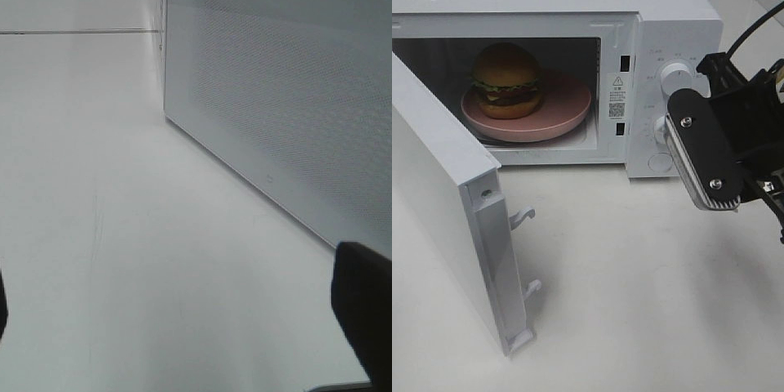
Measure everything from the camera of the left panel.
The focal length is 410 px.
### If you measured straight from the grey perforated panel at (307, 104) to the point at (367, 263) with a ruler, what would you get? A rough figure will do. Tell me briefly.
I'd say 28 cm.

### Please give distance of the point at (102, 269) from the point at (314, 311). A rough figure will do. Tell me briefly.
The distance is about 21 cm.

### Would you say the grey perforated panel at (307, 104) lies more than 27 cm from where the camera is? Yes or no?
Yes.

